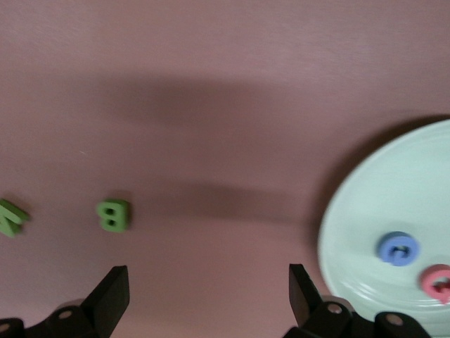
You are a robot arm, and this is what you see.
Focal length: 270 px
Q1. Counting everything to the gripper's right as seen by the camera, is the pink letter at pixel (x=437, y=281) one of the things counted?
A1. yes

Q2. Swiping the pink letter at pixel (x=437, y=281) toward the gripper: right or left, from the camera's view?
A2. left

